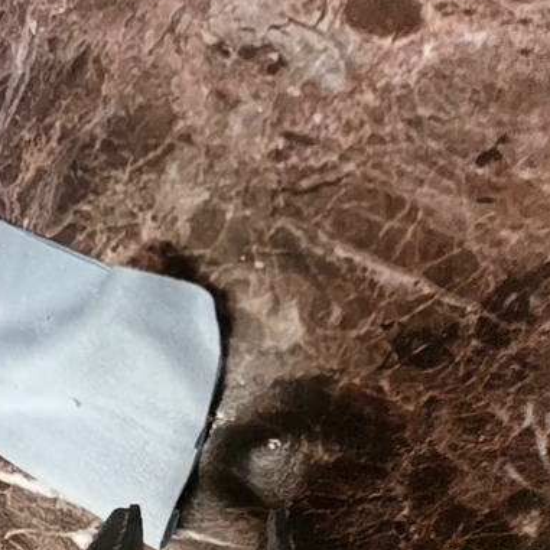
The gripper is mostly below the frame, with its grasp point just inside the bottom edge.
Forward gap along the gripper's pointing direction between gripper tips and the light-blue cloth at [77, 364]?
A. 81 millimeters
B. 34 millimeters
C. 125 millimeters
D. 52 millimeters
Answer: B. 34 millimeters
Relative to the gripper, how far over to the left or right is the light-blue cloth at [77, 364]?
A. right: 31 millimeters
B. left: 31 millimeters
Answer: B. left: 31 millimeters
